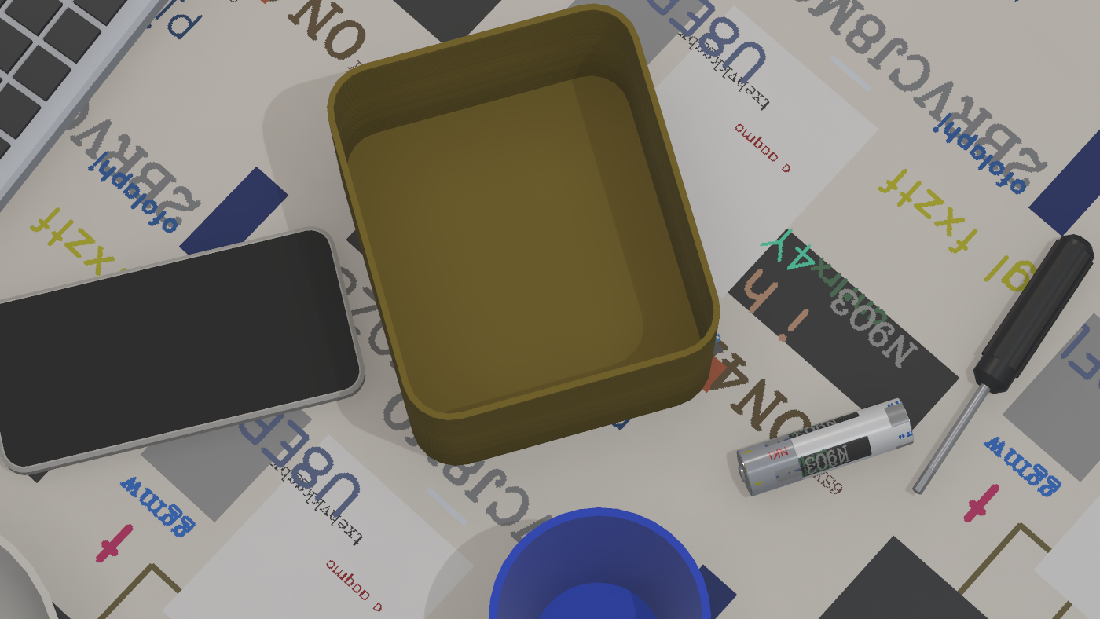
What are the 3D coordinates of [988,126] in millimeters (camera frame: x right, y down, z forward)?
(171, -72, 1378)

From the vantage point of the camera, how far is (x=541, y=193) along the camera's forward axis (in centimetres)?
136.9

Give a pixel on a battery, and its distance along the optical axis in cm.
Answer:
(825, 447), 132.9 cm

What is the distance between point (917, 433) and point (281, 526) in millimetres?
245

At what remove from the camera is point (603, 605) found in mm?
1329

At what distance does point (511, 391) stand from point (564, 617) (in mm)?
89

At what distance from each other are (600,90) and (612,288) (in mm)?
80

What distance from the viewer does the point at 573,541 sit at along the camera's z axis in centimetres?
128.4

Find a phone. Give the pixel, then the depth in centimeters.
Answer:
(174, 350), 134.9 centimeters

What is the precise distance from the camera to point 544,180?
4.494ft

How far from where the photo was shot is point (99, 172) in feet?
4.509

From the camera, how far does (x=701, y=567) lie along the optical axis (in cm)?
133.6

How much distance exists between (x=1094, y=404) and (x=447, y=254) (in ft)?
0.836

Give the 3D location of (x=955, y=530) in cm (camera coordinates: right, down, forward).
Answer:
(15.4, 8.4, 133.9)

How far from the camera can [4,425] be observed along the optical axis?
134.2cm

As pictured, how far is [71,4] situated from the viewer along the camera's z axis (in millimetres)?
1376
